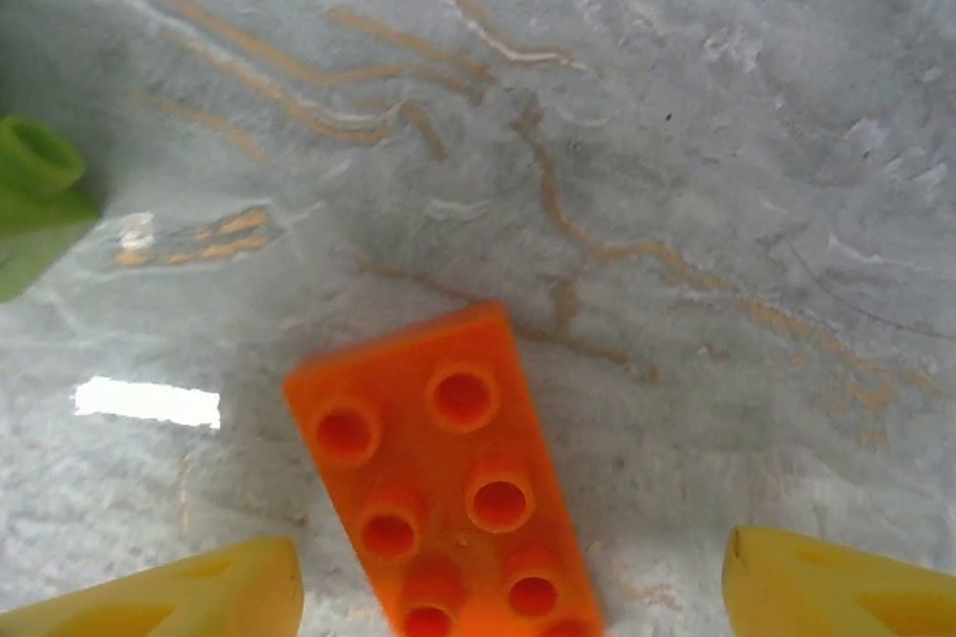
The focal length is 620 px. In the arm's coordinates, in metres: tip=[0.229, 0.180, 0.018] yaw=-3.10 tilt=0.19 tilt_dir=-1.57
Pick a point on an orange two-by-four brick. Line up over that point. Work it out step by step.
Orange two-by-four brick: pixel (417, 420)
Where the gripper would land: (512, 560)
Error right in the picture ≈ -0.013 m
Error up in the picture ≈ 0.025 m
Picture right, in the arm's axes = (cos(yaw), sin(yaw)) = (cos(-3.10), sin(-3.10)) = (-0.999, -0.042)
Picture up, in the arm's axes = (-sin(yaw), cos(yaw)) = (0.042, -0.999)
Move = error right × picture right + error up × picture up = -0.013 × (-0.999, -0.042) + 0.025 × (0.042, -0.999) = (0.014, -0.024) m
New position = tip + move = (0.229, 0.180) + (0.014, -0.024) = (0.243, 0.156) m
Length of the move = √(0.014² + (-0.024)²) = 0.028 m
Lined up before moving (within 0.02 m)? 0.028 ≥ 0.02, so no
